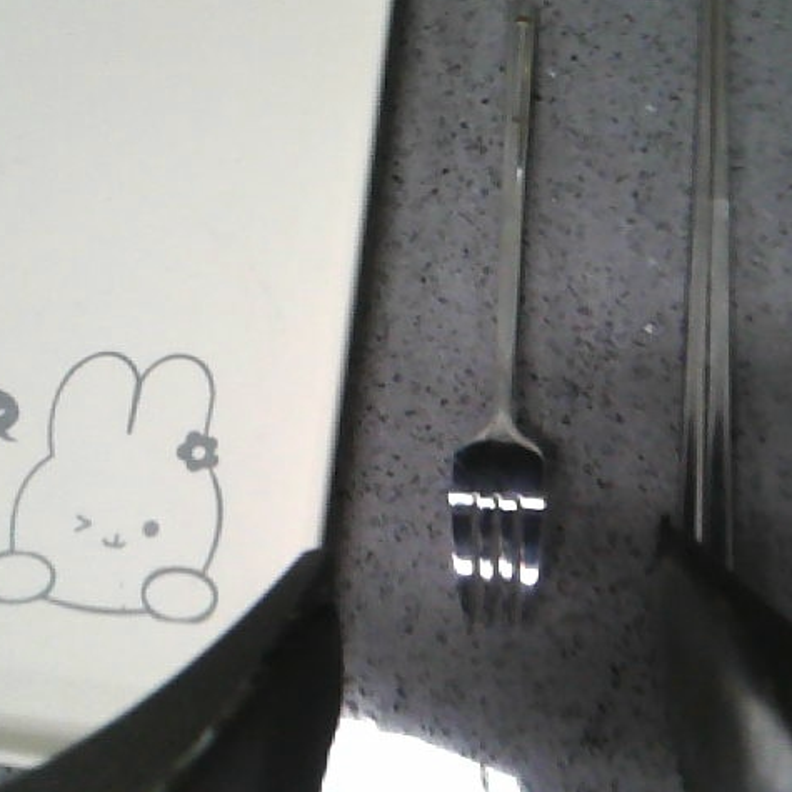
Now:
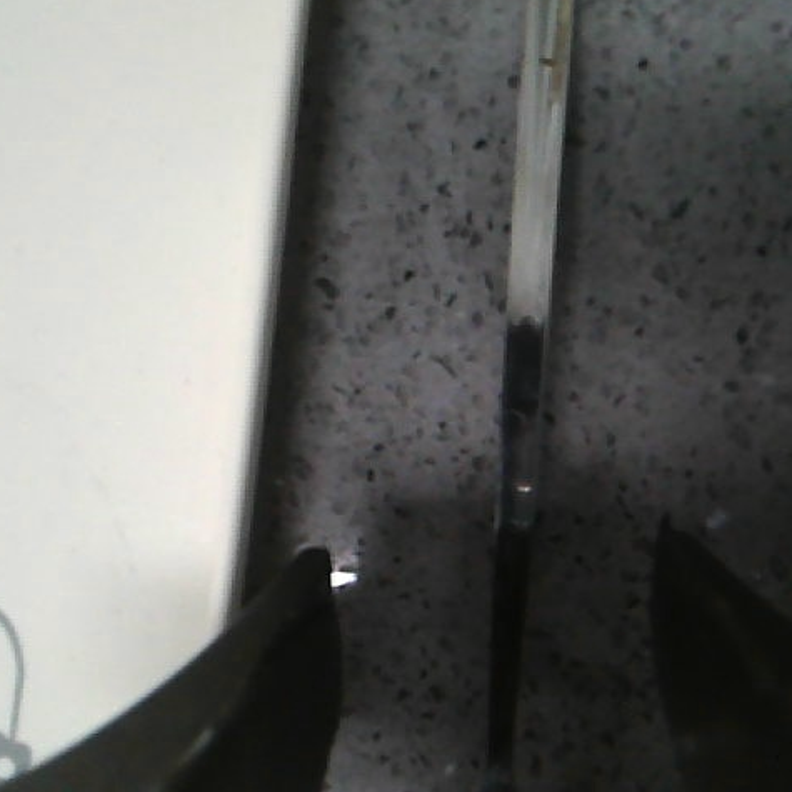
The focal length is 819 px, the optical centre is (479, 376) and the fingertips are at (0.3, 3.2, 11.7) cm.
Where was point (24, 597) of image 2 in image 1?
[216, 352]
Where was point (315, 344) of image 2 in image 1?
[392, 209]
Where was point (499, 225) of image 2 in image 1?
[496, 143]
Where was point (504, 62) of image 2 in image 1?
[497, 59]
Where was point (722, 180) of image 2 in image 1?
[620, 114]
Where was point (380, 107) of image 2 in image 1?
[428, 84]
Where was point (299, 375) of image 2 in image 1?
[382, 227]
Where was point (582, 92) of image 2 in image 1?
[540, 73]
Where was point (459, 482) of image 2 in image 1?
[476, 283]
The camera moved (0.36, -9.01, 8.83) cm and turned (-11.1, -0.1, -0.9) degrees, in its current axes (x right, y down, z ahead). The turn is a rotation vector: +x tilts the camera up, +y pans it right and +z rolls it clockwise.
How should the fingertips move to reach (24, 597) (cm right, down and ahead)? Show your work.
Same point in image 1: (216, 352)
Lens distortion: small
Without the rotation = (216, 352) rotated by (11.1, 0.1, 0.9) degrees = (213, 186)
Shift in y = 186 − 597 = -411 px
Pixels from centre = 186 − 376 = -190 px
Depth = (focal length × move down − pixels from centre × move ahead) ÷ shift = (819 × (-9.01) − (-190) × 8.83) ÷ (-411) = (-7379.19 − (-1677.7)) ÷ (-411) = -5701.49 ÷ (-411) = 13.9 cm
Right of the camera = (x − centre x) × depth ÷ focal length = (24 − 479) × 13.9 ÷ 819 = -7.7 cm
Down from the camera = (y − centre y) × depth ÷ focal length = (597 − 376) × 13.9 ÷ 819 = 3.8 cm
From the fingertips = (right, down, depth) − fingertips = (-7.7, 3.8, 13.9) − (0.3, 3.2, 11.7) = (-8.0, 0.6, 2.2) cm
Would the fingertips close on that exact spot? no
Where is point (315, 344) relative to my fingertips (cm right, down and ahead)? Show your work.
Same point in image 1: (392, 209)
Lens distortion: small
Without the rotation = (392, 209) rotated by (11.1, 0.1, 0.9) degrees = (392, 33)
Shift in y = 33 − 344 = -311 px
Pixels from centre = 33 − 376 = -343 px
Depth = (focal length × move down − pixels from centre × move ahead) ÷ shift = (819 × (-9.01) − (-343) × 8.83) ÷ (-311) = (-7379.19 − (-3028.69)) ÷ (-311) = -4350.5 ÷ (-311) = 14.0 cm
Right of the camera = (x − centre x) × depth ÷ focal length = (315 − 479) × 14.0 ÷ 819 = -2.8 cm
Down from the camera = (y − centre y) × depth ÷ focal length = (344 − 376) × 14.0 ÷ 819 = -0.5 cm
From the fingertips = (right, down, depth) − fingertips = (-2.8, -0.5, 14.0) − (0.3, 3.2, 11.7) = (-3.1, -3.7, 2.3) cm
Would the fingertips close on that exact spot? no
